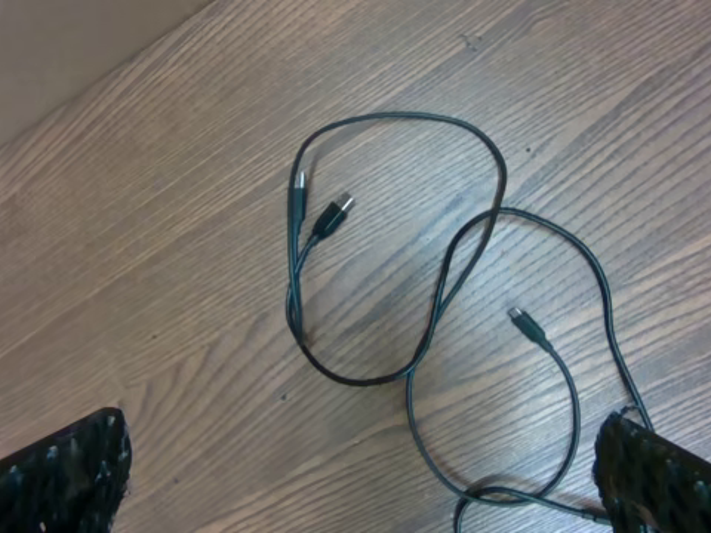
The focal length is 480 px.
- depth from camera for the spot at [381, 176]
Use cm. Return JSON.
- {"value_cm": 37.9}
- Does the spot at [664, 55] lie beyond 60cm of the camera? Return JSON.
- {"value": false}
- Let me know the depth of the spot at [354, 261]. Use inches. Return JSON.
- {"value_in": 14.9}
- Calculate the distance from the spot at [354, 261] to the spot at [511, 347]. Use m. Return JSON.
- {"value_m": 0.135}
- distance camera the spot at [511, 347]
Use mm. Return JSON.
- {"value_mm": 353}
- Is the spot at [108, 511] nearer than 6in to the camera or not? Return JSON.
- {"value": true}
